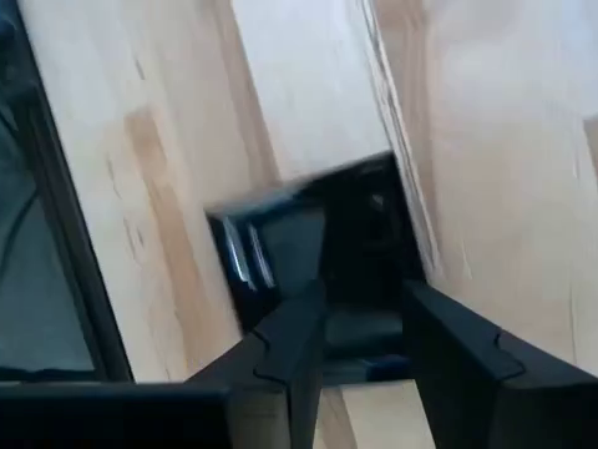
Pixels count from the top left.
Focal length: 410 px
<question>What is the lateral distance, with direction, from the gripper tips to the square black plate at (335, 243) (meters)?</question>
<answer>0.009 to the left</answer>
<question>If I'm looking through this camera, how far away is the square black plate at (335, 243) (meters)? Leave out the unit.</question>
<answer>0.131</answer>
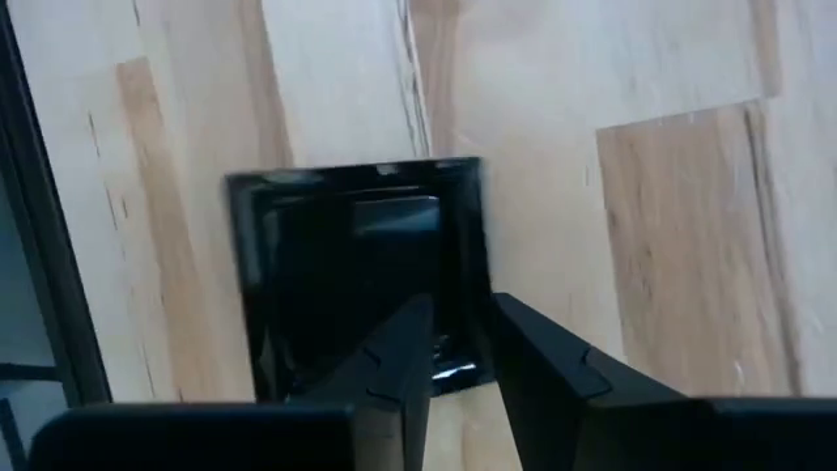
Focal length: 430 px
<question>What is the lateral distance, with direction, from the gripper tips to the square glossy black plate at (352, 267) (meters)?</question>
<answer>0.030 to the left</answer>
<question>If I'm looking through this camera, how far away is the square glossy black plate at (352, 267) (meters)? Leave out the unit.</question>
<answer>0.113</answer>
